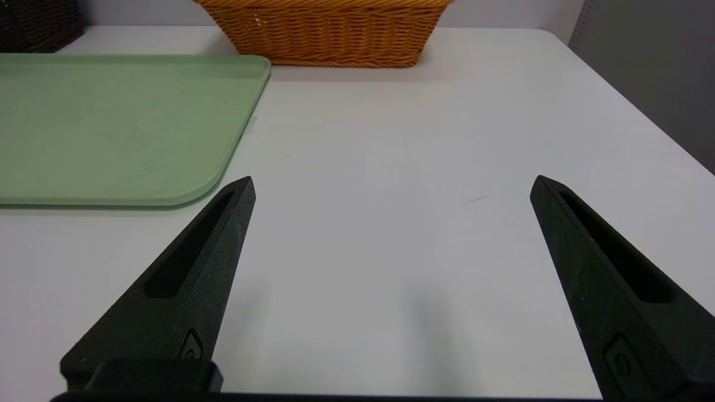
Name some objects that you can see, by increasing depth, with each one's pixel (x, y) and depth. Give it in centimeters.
1. green tray: [138, 130], 33.1 cm
2. brown wicker basket: [376, 33], 40.6 cm

